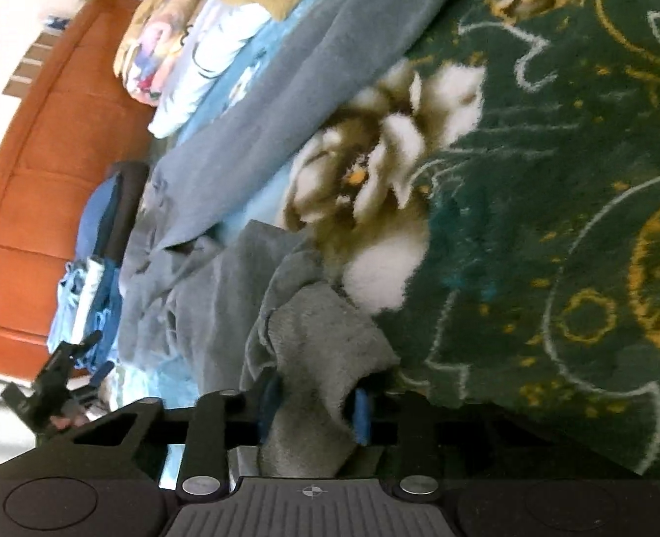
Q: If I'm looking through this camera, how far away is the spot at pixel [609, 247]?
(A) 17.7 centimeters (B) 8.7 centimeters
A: B
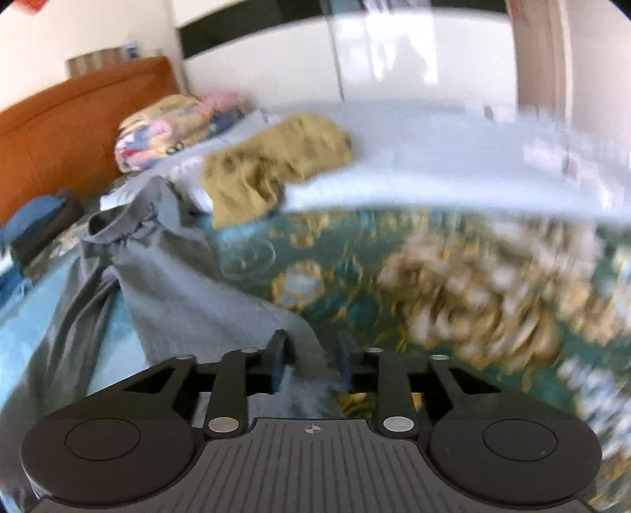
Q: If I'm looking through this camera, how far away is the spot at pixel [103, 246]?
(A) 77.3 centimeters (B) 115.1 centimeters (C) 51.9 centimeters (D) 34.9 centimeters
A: C
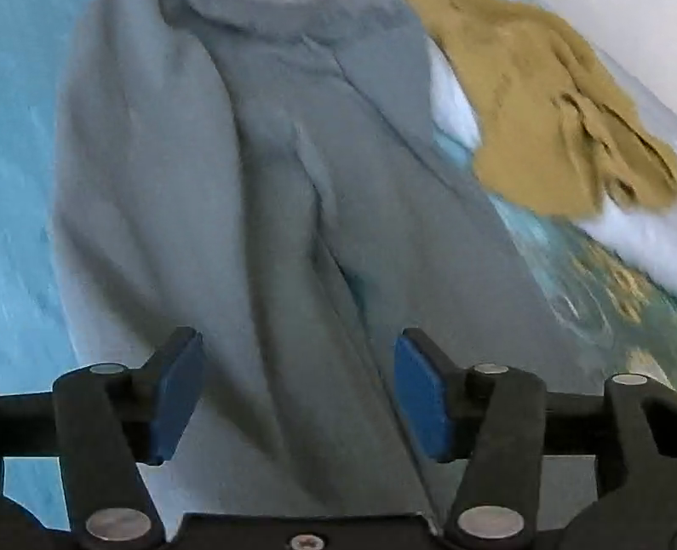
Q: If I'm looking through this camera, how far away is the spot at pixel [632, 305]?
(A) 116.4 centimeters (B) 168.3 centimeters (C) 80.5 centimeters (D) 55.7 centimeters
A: D
